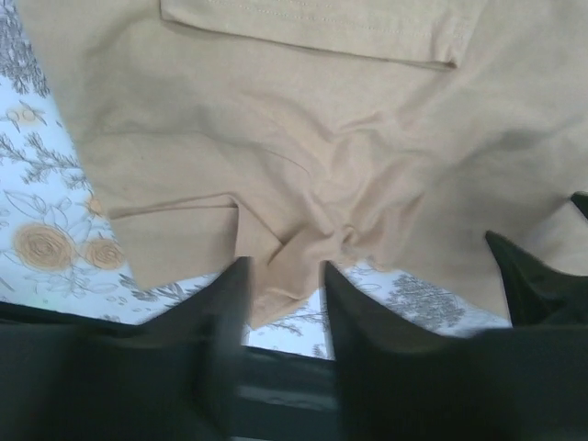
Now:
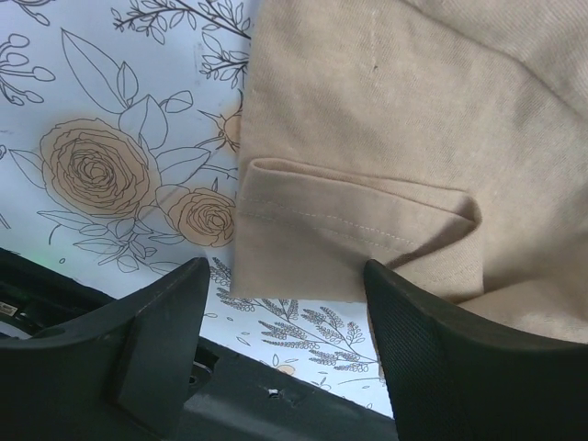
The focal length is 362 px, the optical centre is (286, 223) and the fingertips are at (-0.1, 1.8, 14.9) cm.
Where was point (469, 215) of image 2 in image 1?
[234, 205]
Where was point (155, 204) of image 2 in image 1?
[77, 255]
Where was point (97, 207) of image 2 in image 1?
[51, 266]
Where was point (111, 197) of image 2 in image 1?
[55, 258]
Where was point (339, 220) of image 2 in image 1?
[168, 231]
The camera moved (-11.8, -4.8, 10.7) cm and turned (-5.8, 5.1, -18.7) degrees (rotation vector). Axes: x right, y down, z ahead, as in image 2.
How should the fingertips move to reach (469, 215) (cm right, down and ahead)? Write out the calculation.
In image 1: (234, 205)
Lens distortion: small
Corrected for the turn = (234, 205) rotated by (5.8, -5.1, 18.7) degrees = (215, 146)
Shift in x = 215 - 469 = -254 px
Pixels from centre = 215 - 286 = -71 px
Depth = (focal length * move right - pixels from centre * move ahead) / shift = (362 * (-11.8) - (-71) * 10.7) / (-254) = (-4271.6 - (-759.7)) / (-254) = -3511.9 / (-254) = 13.8 cm
Right of the camera = (x - centre x) * depth / focal length = (469 - 286) * 13.8 / 362 = 7.0 cm
Down from the camera = (y - centre y) * depth / focal length = (215 - 223) * 13.8 / 362 = -0.3 cm
Offset = (right, down, depth) - fingertips = (7.0, -0.3, 13.8) - (-0.1, 1.8, 14.9) = (7.1, -2.1, -1.1) cm
Between the fingers? no
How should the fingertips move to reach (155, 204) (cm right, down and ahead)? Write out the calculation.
In image 1: (77, 255)
Lens distortion: small
Corrected for the turn = (77, 255) rotated by (5.8, -5.1, 18.7) degrees = (38, 141)
Shift in x = 38 - 155 = -117 px
Pixels from centre = 38 - 286 = -248 px
Depth = (focal length * move right - pixels from centre * move ahead) / shift = (362 * (-11.8) - (-248) * 10.7) / (-117) = (-4271.6 - (-2653.6)) / (-117) = -1618 / (-117) = 13.8 cm
Right of the camera = (x - centre x) * depth / focal length = (155 - 286) * 13.8 / 362 = -5.0 cm
Down from the camera = (y - centre y) * depth / focal length = (204 - 223) * 13.8 / 362 = -0.7 cm
Offset = (right, down, depth) - fingertips = (-5.0, -0.7, 13.8) - (-0.1, 1.8, 14.9) = (-4.9, -2.5, -1.1) cm
Between the fingers? no
